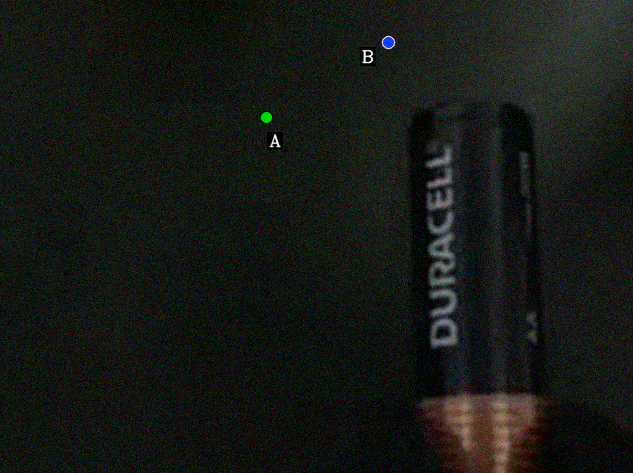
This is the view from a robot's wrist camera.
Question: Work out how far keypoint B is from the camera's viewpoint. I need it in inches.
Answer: 10.7

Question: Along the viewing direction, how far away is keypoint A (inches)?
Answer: 9.7

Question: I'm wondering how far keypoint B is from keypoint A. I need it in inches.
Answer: 1.8

